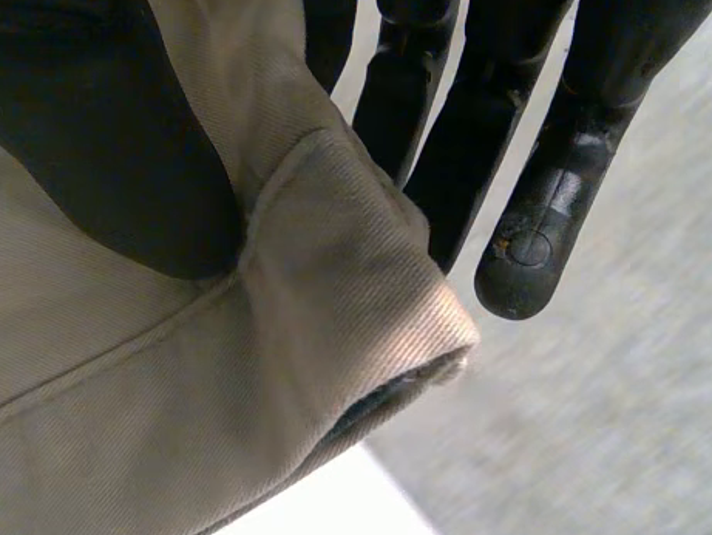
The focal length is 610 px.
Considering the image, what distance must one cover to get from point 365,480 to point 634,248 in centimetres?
38.7

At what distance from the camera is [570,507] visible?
2.256 feet

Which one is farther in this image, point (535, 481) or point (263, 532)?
point (535, 481)

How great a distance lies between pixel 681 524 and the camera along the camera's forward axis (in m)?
0.653

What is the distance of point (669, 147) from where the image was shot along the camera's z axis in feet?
2.077

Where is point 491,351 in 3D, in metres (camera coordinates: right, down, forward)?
(0.155, 0.097, 0.701)

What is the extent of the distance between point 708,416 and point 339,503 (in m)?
0.394

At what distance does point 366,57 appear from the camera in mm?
718

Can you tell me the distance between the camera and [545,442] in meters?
0.690

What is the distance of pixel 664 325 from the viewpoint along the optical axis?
25.38 inches

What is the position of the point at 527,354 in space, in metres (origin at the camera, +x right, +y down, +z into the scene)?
(0.192, 0.099, 0.690)

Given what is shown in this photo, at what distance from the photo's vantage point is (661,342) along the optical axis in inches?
25.46

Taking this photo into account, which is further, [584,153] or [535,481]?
[535,481]

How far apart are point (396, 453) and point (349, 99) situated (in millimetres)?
430

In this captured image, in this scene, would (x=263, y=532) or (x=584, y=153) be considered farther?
(x=263, y=532)

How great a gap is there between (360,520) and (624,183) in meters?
0.446

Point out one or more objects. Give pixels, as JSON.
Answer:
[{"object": "stitched hem", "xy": [349, 276]}]

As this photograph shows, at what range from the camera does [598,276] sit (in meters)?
0.662
